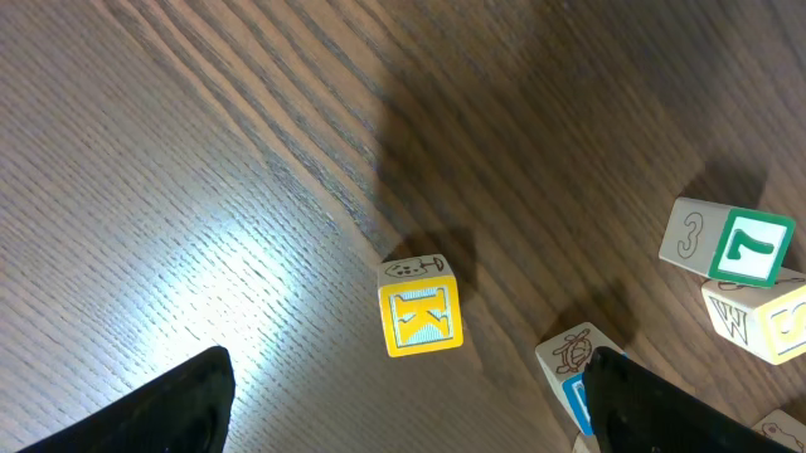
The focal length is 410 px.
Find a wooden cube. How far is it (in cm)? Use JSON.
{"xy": [418, 293], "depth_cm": 15.4}
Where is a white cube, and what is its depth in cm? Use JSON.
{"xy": [563, 352], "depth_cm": 18.3}
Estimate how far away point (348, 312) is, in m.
0.185
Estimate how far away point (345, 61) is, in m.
0.163
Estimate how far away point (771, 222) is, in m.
0.159
